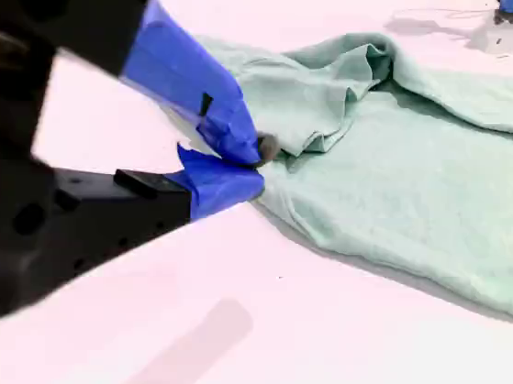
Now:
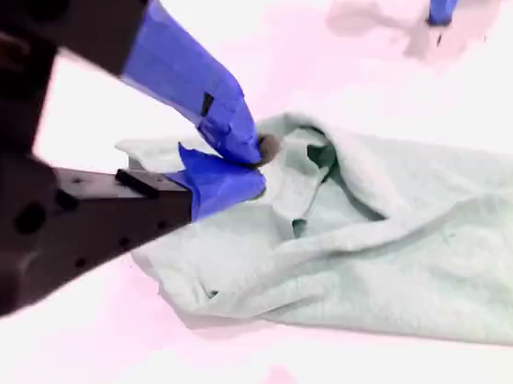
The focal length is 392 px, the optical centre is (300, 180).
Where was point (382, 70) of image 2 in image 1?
[443, 54]
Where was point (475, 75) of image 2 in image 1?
out of view
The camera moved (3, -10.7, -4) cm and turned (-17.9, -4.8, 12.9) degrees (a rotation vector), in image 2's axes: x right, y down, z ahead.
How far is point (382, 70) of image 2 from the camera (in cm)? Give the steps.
In image 1: (443, 54)
Lens distortion: too large to triangulate
Depth by eye ≈ 24.7 cm
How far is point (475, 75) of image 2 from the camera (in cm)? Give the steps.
In image 1: out of view, so can't triangulate
Depth by eye ≈ 22.4 cm
